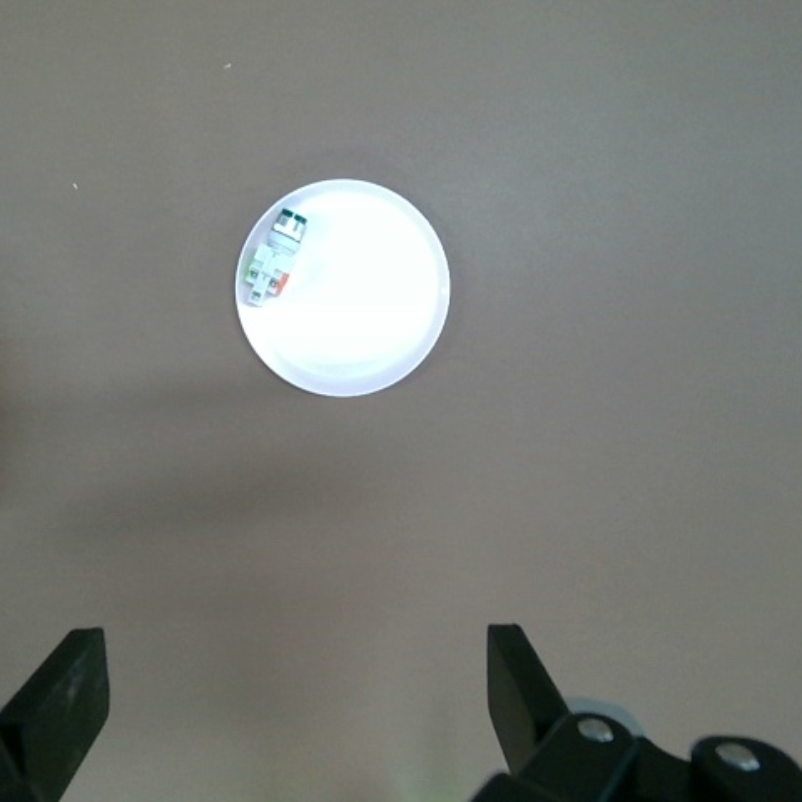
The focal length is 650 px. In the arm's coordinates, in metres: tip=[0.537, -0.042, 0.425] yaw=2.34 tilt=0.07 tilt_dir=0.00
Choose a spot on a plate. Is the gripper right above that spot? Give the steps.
Plate: pixel (356, 318)
Going straight down, the gripper lands at: (344, 393)
Error right in the picture ≈ 0.012 m
Error up in the picture ≈ 0.067 m
Picture right, in the arm's axes = (cos(yaw), sin(yaw)) = (cos(2.34), sin(2.34)) = (-0.696, 0.718)
Picture up, in the arm's axes = (-sin(yaw), cos(yaw)) = (-0.718, -0.696)
Move = error right × picture right + error up × picture up = 0.012 × (-0.696, 0.718) + 0.067 × (-0.718, -0.696) = (-0.056, -0.038) m
Target = tip + move = (0.537, -0.042) + (-0.056, -0.038) = (0.481, -0.080) m
Distance to move = √((-0.056)² + (-0.038)²) = 0.068 m
Lined up (within 0.02 m)? 0.068 ≥ 0.02, so no
